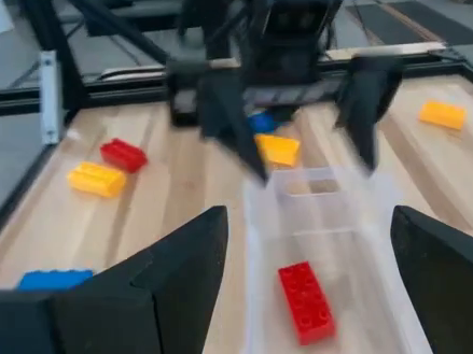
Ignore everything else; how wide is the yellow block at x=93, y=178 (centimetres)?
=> 3.5 cm.
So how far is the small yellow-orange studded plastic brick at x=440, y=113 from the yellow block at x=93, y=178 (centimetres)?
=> 50.2 cm.
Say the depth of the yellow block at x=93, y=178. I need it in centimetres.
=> 44.0 cm.
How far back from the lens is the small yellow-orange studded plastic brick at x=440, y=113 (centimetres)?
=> 53.6 cm.
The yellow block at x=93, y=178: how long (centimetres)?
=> 7.3 cm.
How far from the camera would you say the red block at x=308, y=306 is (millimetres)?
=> 288 mm.
